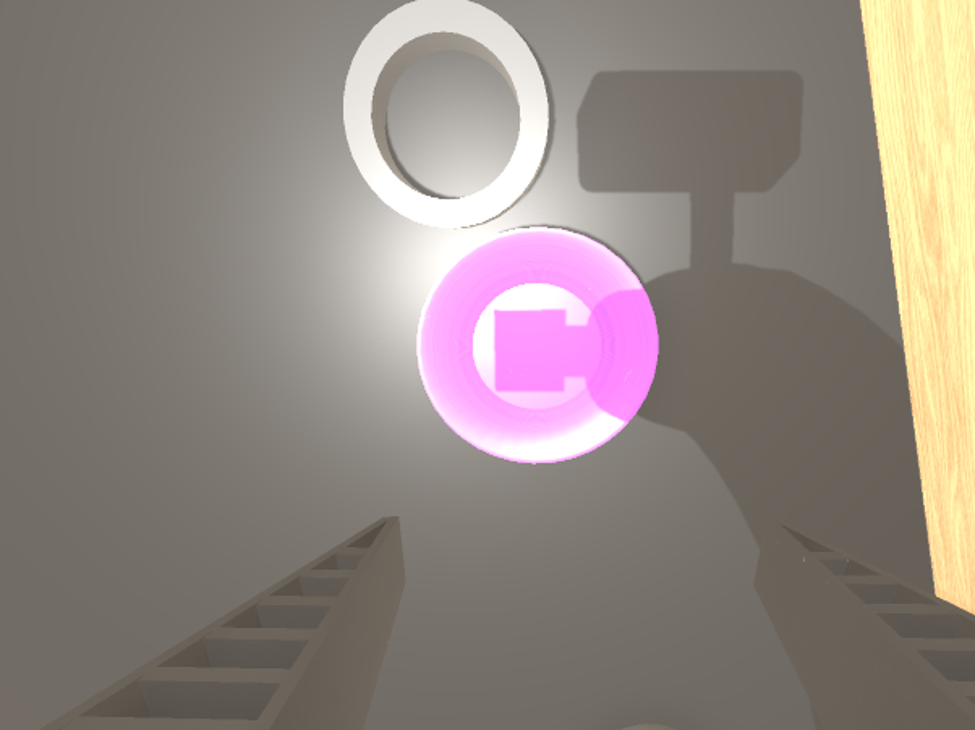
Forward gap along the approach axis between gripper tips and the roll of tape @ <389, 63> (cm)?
18.9 centimeters

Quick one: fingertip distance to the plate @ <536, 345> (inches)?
7.9 inches

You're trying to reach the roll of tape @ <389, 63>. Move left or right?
left

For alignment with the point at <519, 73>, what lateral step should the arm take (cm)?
left 1.9 centimeters

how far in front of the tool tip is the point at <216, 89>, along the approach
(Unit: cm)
20.9 centimeters

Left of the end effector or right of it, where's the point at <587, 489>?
right

